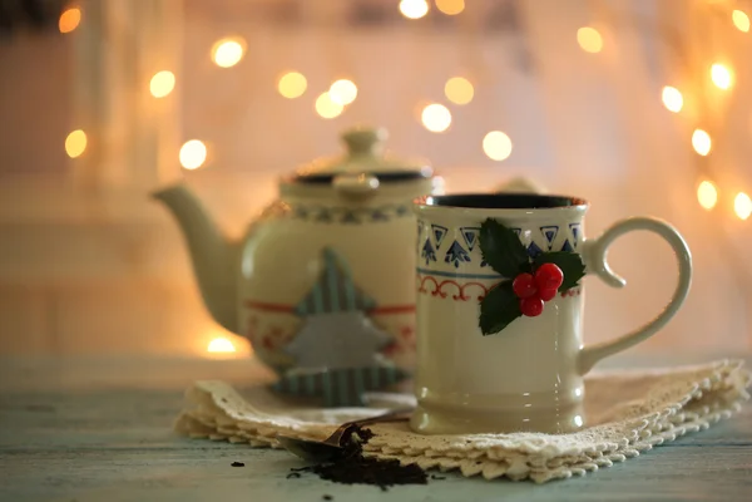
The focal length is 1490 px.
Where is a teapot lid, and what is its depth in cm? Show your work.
Pixel: (364, 161)
Endpoints: (295, 173), (429, 166)
Apparent size = √((429 − 295)² + (173 − 166)²) = 134 px
Physical size ≈ 7.7 cm
Distance = focal length × physical size / apparent size = 1490 × 7.7 / 134 = 85.6 cm
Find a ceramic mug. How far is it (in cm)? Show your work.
Pixel: (528, 344)
Endpoints: (438, 432), (583, 201)
Apparent size = √((583 − 438)² + (432 − 201)²) = 273 px
Physical size ≈ 13.2 cm
Distance = focal length × physical size / apparent size = 1490 × 13.2 / 273 = 72.0 cm
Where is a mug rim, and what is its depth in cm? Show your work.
Pixel: (503, 202)
Endpoints: (414, 202), (589, 203)
Apparent size = √((589 − 414)² + (203 − 202)²) = 175 px
Physical size ≈ 9.0 cm
Distance = focal length × physical size / apparent size = 1490 × 9.0 / 175 = 76.6 cm
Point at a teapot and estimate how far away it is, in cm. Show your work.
Pixel: (308, 242)
Endpoints: (201, 293), (439, 180)
Apparent size = √((439 − 201)² + (293 − 180)²) = 263 px
Physical size ≈ 14.6 cm
Distance = focal length × physical size / apparent size = 1490 × 14.6 / 263 = 82.7 cm
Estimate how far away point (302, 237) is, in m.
0.823
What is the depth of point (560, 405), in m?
0.727
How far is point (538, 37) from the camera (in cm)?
114.6
